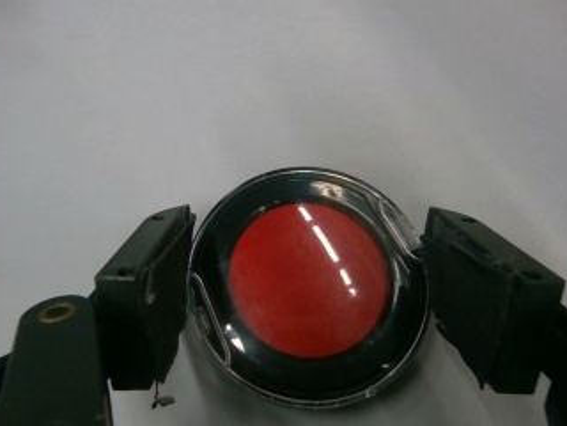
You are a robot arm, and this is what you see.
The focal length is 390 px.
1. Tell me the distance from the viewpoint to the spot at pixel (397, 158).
12.5 centimetres
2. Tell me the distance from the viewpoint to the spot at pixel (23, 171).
12.2 centimetres
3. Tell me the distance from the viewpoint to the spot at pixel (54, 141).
12.7 centimetres
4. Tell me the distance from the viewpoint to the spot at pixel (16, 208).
11.6 centimetres
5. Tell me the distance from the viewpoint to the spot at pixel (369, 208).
9.2 centimetres
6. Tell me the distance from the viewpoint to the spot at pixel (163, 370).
7.2 centimetres
